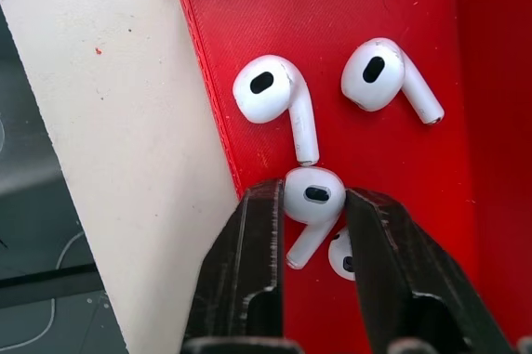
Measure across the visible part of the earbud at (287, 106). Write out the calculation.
Actual size ≈ 2.6 cm
Opposite edges: (243, 69), (315, 130)
Apparent size = sqrt((315 - 243)^2 + (130 - 69)^2) = 94 px
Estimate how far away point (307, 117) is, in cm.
10.1
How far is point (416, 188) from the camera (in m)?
0.12
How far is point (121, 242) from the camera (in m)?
0.12
